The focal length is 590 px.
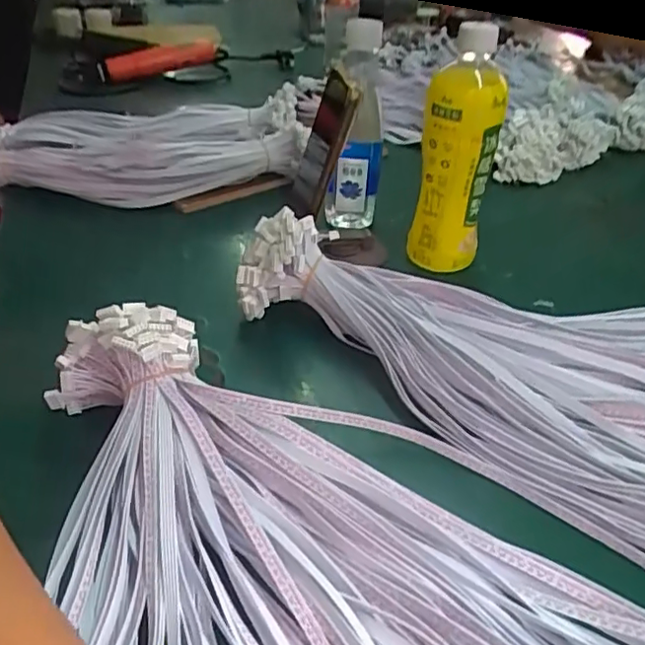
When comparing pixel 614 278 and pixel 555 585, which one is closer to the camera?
pixel 555 585

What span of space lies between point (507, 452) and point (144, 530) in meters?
0.215

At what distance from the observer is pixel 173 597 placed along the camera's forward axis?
275mm

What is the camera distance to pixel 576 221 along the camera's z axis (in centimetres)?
70.0

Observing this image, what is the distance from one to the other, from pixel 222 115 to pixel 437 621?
668 millimetres

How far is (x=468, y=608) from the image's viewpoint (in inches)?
10.90

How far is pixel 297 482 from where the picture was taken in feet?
1.034

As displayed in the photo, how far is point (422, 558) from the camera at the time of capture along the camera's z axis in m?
0.293

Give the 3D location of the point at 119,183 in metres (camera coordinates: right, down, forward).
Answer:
(-0.224, -0.153, 0.658)

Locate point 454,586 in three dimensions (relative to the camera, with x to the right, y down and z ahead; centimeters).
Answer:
(6.3, 12.6, 28.5)

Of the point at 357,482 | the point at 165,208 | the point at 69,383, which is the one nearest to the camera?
the point at 357,482

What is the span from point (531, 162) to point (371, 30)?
0.935 feet

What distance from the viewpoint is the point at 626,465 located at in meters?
0.349

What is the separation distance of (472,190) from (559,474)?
254 millimetres

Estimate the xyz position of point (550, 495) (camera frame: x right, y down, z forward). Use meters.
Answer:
(0.132, 0.100, 0.343)

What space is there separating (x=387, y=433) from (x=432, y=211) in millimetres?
230

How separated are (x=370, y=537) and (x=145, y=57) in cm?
119.6

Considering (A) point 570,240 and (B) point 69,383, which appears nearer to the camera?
(B) point 69,383

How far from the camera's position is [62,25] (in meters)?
1.258

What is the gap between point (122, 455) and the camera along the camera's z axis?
33.7 cm

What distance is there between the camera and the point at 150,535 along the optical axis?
299mm

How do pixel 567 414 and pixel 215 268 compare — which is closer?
pixel 567 414

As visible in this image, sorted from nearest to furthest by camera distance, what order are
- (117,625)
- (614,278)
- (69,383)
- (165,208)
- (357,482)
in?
(117,625), (357,482), (69,383), (165,208), (614,278)
